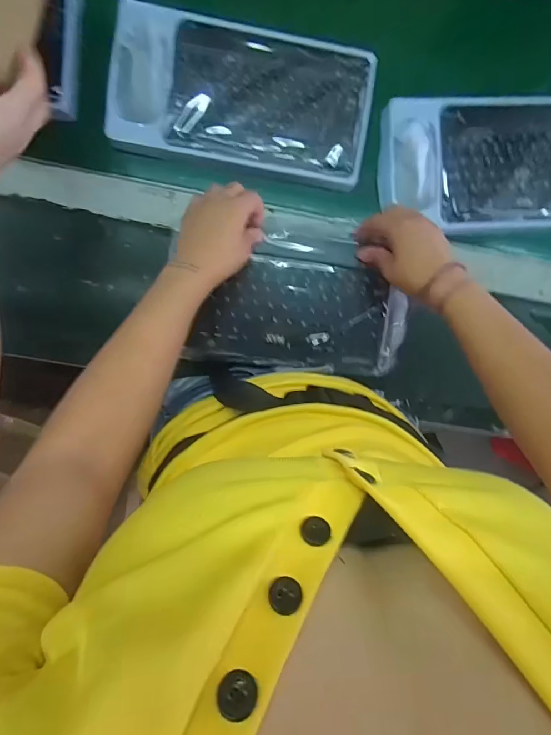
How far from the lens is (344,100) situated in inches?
21.97

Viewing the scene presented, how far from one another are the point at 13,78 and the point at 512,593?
0.548 metres

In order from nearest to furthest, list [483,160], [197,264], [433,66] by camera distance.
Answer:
[197,264] < [483,160] < [433,66]

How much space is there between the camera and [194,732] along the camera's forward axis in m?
0.114

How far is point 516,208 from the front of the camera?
588 millimetres

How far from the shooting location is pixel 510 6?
2.285ft

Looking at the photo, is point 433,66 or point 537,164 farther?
point 433,66

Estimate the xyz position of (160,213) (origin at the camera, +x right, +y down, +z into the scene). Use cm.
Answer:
(-15.2, -20.4, 56.4)

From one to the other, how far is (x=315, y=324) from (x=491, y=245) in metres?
0.322

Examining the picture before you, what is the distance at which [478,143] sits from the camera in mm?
565

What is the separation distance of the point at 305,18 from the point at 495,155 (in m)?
0.487

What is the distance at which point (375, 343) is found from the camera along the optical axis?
20.69 inches

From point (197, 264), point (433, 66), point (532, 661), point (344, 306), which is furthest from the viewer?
point (433, 66)

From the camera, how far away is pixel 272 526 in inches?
6.30

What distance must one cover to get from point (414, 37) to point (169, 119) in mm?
535

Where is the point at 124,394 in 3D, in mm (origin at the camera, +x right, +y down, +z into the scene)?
(-116, 21, 329)

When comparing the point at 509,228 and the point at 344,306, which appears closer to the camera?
the point at 344,306

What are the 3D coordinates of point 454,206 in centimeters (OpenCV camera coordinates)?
(24.1, -21.7, 57.3)

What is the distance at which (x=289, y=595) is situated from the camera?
14.2cm

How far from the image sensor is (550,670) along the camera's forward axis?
0.432ft

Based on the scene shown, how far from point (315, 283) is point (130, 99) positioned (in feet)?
1.081

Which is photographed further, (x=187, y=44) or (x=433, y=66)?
(x=433, y=66)

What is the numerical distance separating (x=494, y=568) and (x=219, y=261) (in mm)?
342
